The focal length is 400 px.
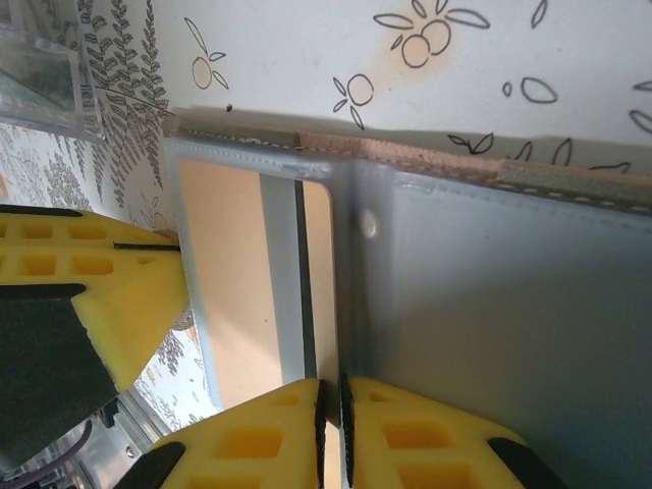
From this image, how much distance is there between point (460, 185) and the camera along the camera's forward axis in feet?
0.21

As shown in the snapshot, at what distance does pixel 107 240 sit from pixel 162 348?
3.65 inches

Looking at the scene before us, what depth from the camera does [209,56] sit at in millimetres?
99

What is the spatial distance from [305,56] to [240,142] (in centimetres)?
2.5

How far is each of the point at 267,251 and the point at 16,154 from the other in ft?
0.91

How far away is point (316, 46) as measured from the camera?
0.08m

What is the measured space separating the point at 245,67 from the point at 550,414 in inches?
3.67

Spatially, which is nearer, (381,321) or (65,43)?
(381,321)

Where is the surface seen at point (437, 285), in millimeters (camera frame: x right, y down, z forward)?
(20, 8, 72)

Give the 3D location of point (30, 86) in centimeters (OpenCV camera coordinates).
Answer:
(-10.8, -5.7, 14.2)

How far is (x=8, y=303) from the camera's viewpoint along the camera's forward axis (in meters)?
0.09

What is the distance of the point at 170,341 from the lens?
0.18 meters

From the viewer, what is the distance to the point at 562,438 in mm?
65

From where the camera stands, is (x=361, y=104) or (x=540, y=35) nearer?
(x=540, y=35)

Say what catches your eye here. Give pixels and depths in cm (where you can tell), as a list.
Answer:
- clear plastic tray [41,71]
- blue-grey strip [280,265]: 9.2 cm

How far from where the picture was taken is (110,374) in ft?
0.35

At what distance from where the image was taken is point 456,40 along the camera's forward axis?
0.06 meters
